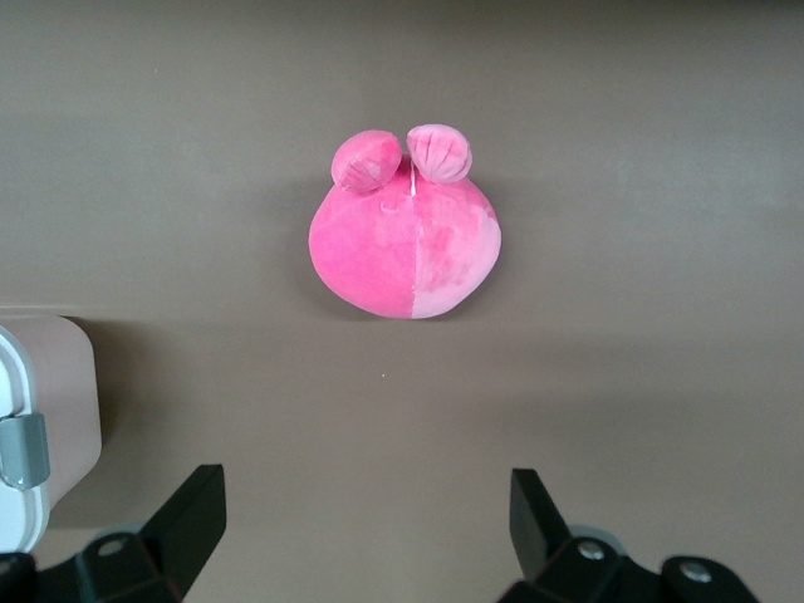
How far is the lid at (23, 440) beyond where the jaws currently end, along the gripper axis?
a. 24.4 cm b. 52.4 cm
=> a
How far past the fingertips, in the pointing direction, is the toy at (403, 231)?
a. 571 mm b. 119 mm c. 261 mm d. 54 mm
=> c
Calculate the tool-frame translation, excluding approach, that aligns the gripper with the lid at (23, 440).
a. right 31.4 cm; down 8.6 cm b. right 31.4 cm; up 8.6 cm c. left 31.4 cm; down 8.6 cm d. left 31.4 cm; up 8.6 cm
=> c
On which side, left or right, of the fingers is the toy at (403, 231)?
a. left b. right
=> b
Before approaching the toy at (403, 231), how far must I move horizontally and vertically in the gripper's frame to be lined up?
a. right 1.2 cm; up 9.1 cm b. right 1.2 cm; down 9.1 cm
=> a
